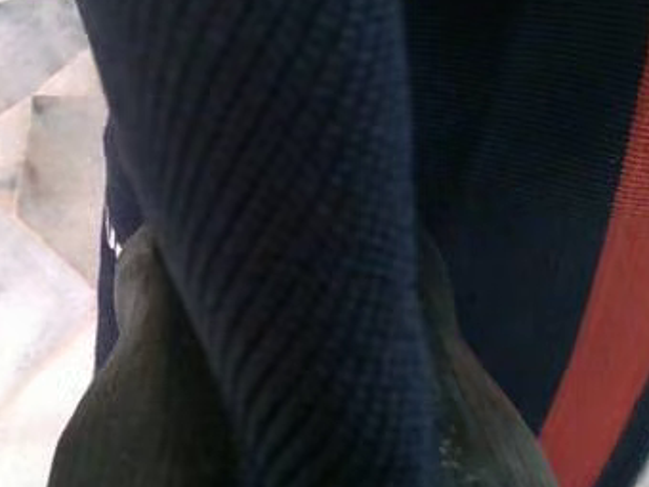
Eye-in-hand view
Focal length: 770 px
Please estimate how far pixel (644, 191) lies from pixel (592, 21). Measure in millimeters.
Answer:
Approximately 22 mm.
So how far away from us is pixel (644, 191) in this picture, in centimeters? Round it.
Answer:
I'd say 10 cm.
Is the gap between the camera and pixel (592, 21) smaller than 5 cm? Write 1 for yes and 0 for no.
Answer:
0
